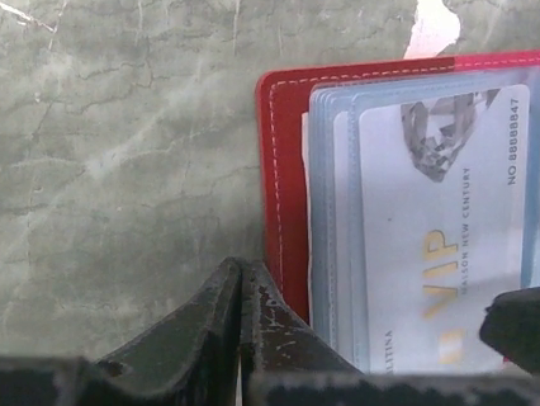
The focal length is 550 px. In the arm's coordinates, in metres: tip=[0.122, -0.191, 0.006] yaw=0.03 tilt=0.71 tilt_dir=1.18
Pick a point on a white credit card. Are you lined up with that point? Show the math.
White credit card: at (441, 145)
Where the gripper would land if lowered straight down: (237, 265)
Gap right in the picture ≈ 0.051 m
Gap up in the picture ≈ 0.034 m
Picture right, in the arm's axes = (cos(yaw), sin(yaw)) = (cos(0.03), sin(0.03)) = (1.000, 0.030)
Picture up, in the arm's axes = (-sin(yaw), cos(yaw)) = (-0.030, 1.000)
Move = gap right × picture right + gap up × picture up = 0.051 × (1.000, 0.030) + 0.034 × (-0.030, 1.000) = (0.050, 0.036) m
New position = tip + move = (0.122, -0.191) + (0.050, 0.036) = (0.172, -0.155) m
Length of the move = √(0.050² + 0.036²) = 0.062 m
Lined up (within 0.02 m)? 0.062 ≥ 0.02, so no
